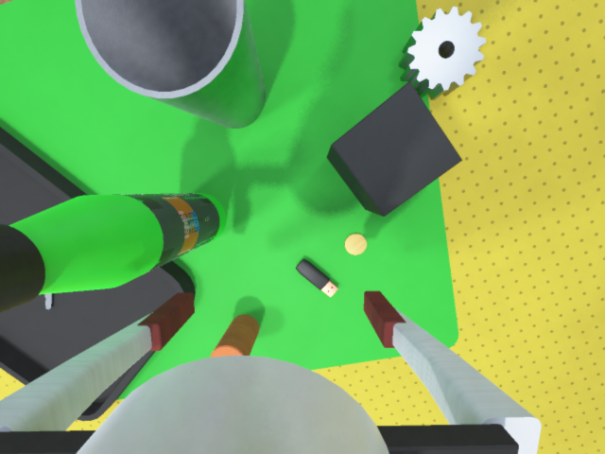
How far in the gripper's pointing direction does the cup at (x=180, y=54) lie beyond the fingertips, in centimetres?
4.0 centimetres from the fingertips.
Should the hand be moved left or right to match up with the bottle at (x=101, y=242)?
Going by the photo, left.
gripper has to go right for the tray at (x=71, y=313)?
No.
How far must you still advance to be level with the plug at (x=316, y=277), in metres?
Approx. 0.066 metres.
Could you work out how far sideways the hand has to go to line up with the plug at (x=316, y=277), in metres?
Maybe 0.029 metres to the right.
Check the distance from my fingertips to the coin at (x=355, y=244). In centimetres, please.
Approximately 9.8 centimetres.
